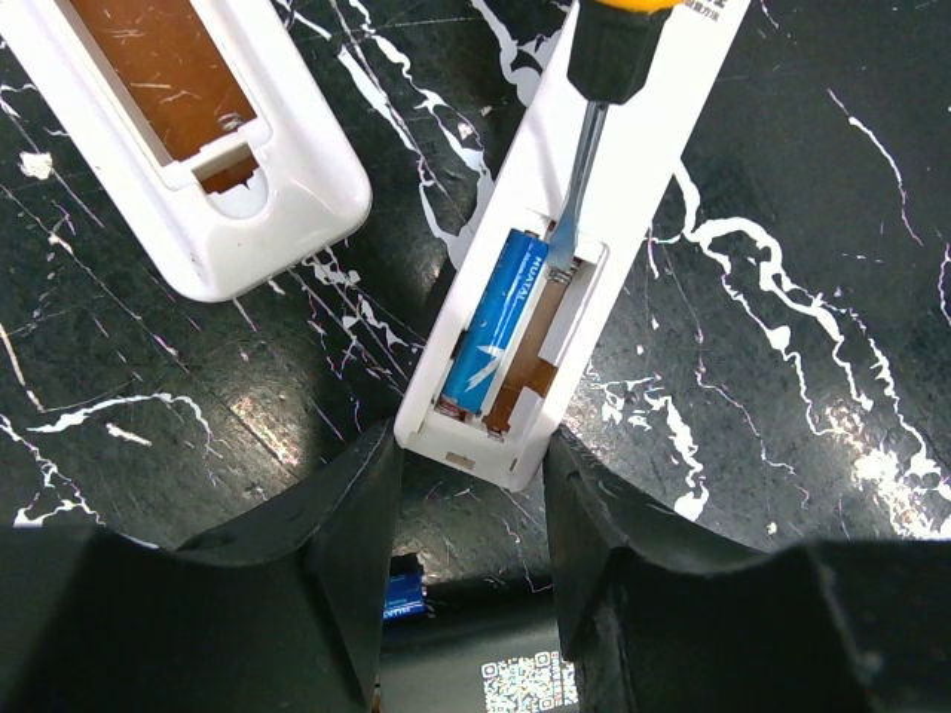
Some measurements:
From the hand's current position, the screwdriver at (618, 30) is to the right.
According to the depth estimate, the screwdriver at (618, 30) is nine centimetres from the camera.
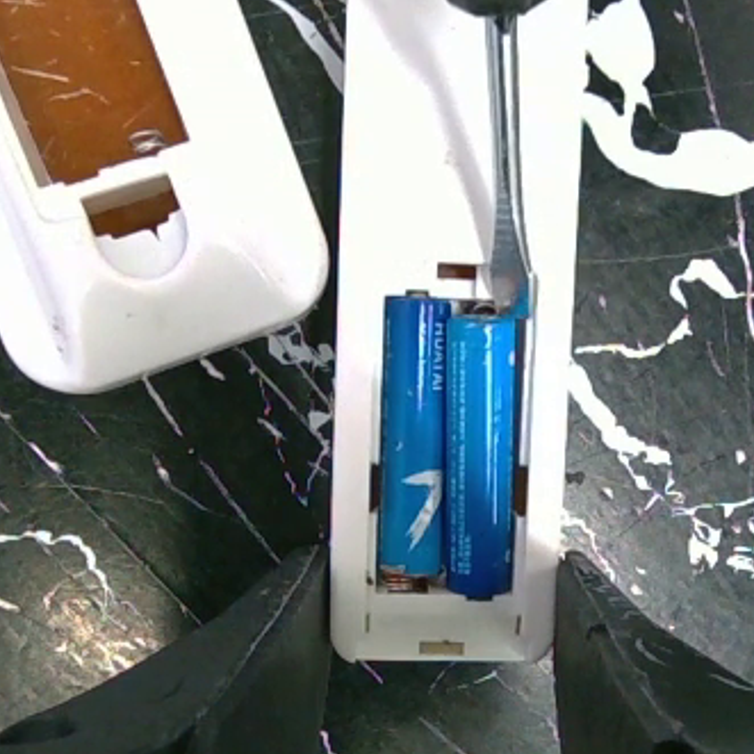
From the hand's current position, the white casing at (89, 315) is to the left.
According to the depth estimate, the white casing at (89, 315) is twelve centimetres from the camera.
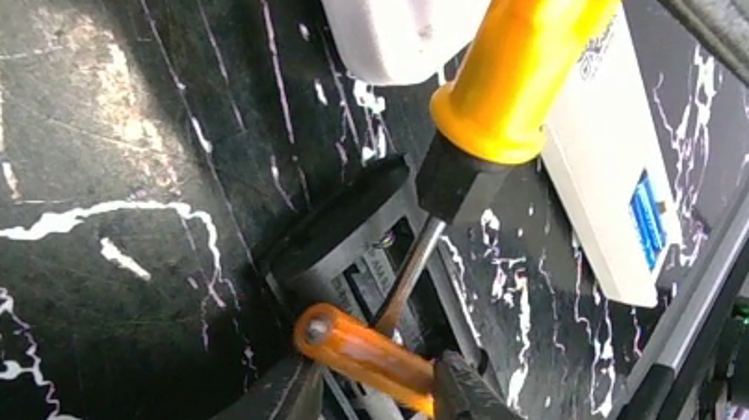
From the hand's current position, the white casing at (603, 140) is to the right.
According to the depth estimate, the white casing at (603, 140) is twenty-one centimetres from the camera.
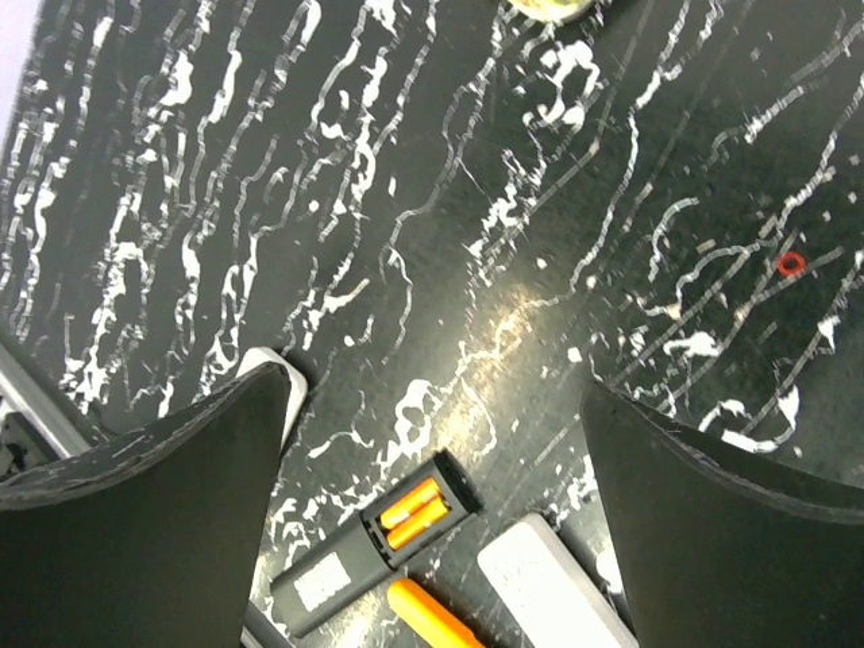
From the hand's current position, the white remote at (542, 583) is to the right.
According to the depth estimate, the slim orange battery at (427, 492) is twenty-eight centimetres from the camera.
